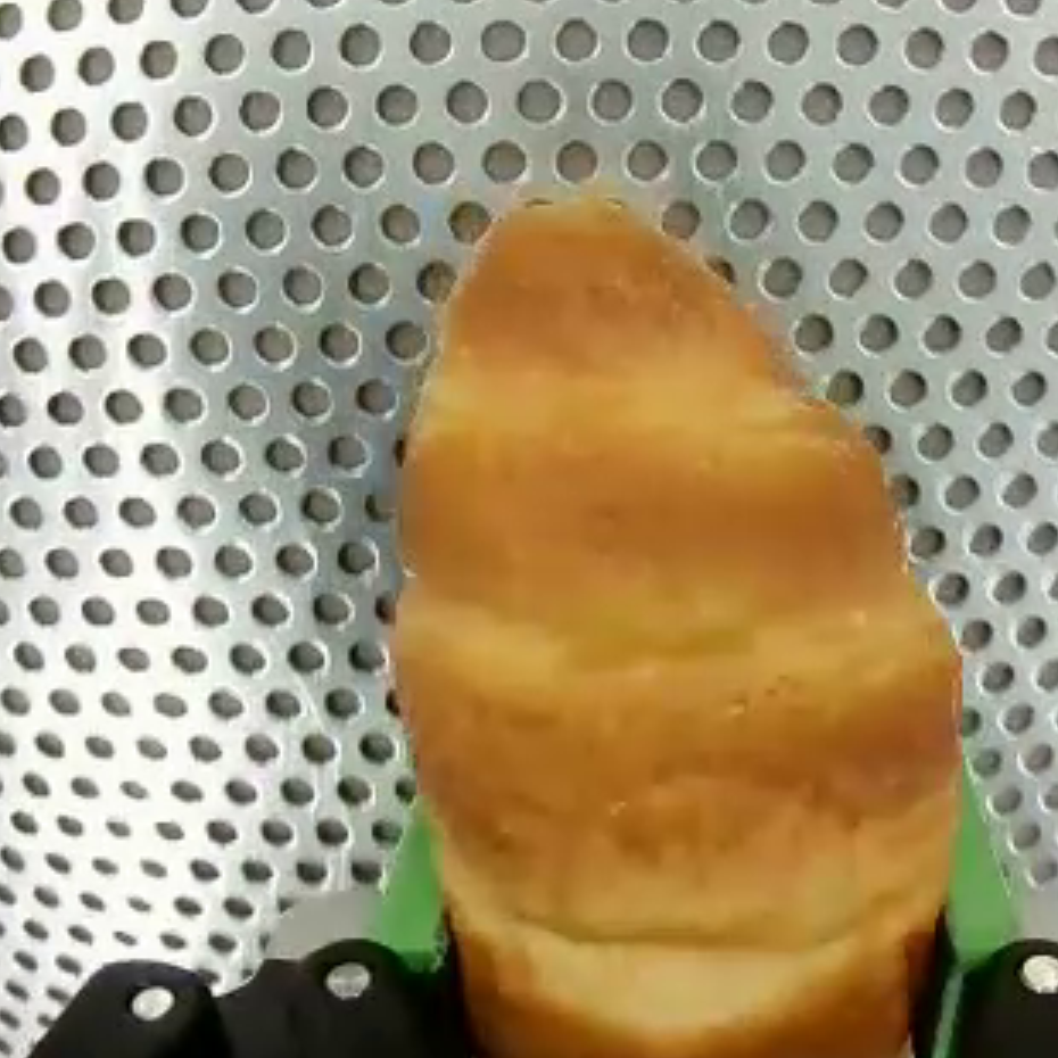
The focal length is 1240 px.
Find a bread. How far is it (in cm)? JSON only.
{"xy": [677, 670], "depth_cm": 9.9}
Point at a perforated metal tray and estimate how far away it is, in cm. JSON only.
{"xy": [100, 5], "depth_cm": 12.6}
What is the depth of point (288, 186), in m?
0.136
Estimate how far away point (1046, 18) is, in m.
0.137
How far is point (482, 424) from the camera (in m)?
0.105
